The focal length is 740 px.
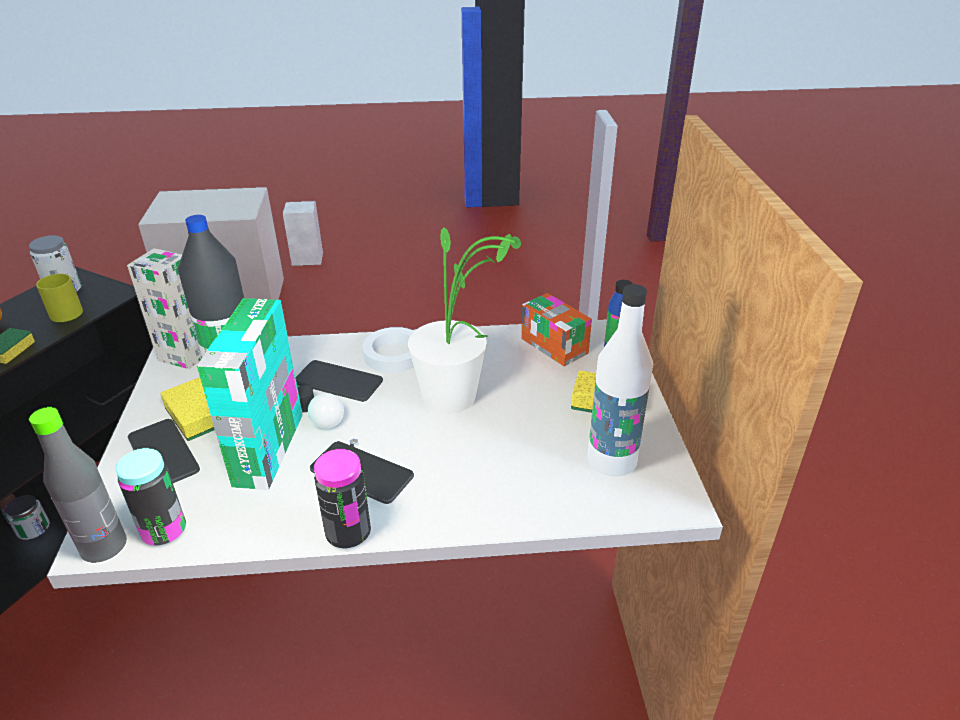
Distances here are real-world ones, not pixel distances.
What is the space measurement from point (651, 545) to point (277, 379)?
35.48 inches

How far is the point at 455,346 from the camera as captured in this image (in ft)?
3.904

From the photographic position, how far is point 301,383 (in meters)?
1.288

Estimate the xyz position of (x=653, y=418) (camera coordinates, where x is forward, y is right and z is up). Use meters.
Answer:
(1.219, 0.285, -0.096)

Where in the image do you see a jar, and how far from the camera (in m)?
(150, 496), 0.955 m

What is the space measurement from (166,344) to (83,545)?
443mm

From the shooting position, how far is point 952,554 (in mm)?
2053

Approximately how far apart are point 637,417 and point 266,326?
539 mm

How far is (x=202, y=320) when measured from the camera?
46.41 inches

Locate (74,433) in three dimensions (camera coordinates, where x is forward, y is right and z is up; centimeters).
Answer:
(201.6, -109.9, -19.9)

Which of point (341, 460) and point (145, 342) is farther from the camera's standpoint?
point (145, 342)

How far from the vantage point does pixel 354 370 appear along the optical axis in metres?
1.316

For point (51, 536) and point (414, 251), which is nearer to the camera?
point (51, 536)

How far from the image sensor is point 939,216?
148.62 inches

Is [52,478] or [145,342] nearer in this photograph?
[52,478]

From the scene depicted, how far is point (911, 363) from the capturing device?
276.7 cm

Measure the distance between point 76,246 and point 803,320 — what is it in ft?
11.724

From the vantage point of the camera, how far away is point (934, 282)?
324.4cm
